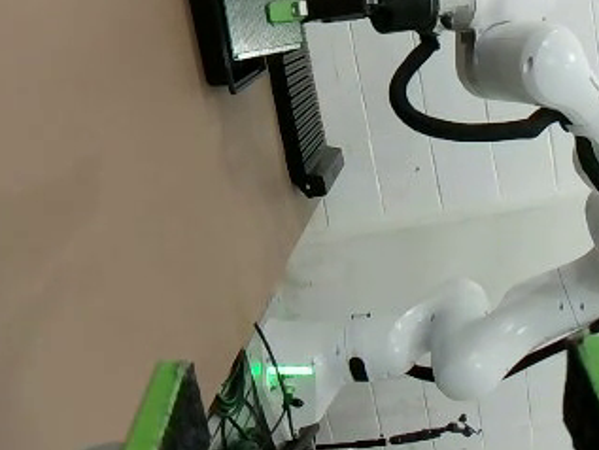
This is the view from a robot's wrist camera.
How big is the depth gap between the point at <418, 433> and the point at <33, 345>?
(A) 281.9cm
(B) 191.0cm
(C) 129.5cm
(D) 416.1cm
(B)
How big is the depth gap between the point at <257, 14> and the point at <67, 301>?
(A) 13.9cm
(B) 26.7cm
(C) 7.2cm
(B)
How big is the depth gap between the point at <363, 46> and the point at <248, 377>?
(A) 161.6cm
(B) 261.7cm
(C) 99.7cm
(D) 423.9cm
(C)
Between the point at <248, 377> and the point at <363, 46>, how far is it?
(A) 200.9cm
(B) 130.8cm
(B)
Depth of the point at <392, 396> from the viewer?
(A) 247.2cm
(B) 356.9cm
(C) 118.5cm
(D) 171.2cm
(A)
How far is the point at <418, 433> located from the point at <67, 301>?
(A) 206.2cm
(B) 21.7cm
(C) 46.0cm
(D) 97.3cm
(A)
